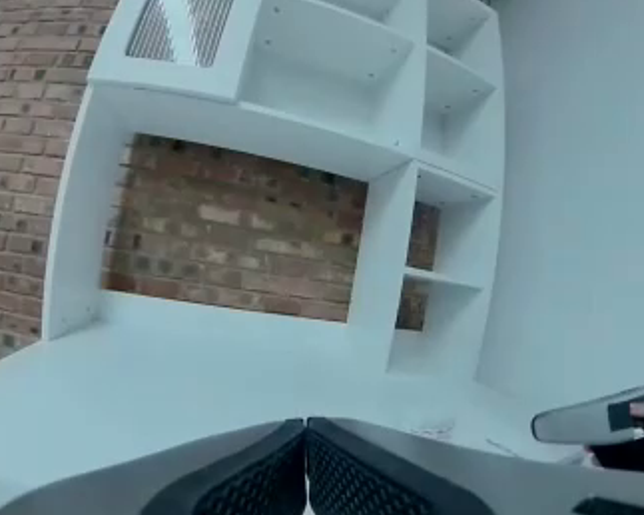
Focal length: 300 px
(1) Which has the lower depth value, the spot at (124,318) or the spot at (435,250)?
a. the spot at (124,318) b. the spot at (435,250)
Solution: a
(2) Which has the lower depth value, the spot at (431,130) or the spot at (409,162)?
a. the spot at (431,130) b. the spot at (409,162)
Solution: b
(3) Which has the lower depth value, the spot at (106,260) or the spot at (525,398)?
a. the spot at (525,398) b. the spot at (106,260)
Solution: b
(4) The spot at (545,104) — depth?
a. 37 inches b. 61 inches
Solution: a
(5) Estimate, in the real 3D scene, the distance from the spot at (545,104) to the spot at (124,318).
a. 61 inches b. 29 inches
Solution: a
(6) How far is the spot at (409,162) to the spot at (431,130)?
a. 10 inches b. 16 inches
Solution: b
